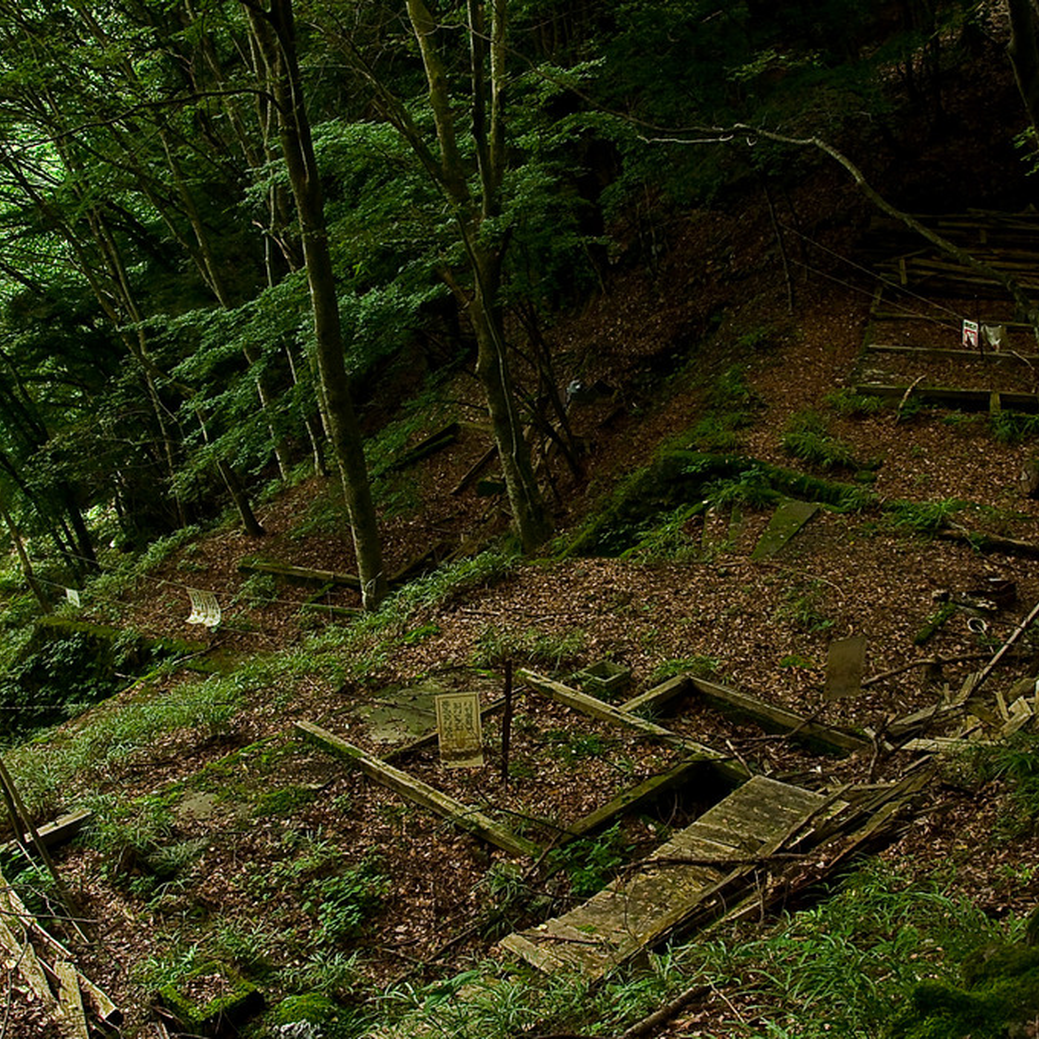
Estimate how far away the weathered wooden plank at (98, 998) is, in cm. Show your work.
Edge pixels: (78, 973), (122, 1024)
True span ≈ 36.4 cm
Span in the image = sqrt((122 - 78)^2 + (1024 - 973)^2) = 67 px
Focal length ≈ 950 px
Distance = focal length * true span / span in the image = 950 * 36.4 / 67 = 516.1 cm
